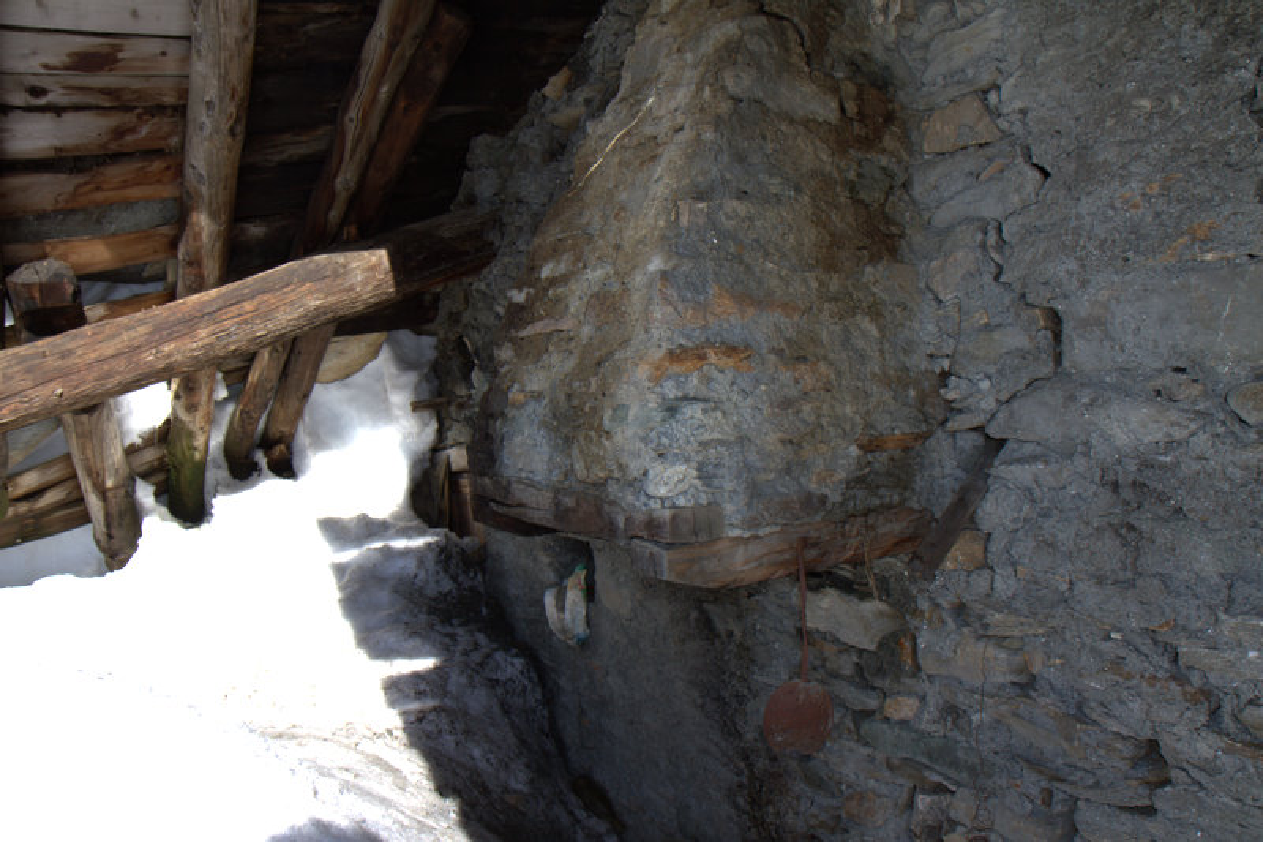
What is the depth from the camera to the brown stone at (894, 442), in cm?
288.0
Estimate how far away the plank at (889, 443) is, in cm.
288.0
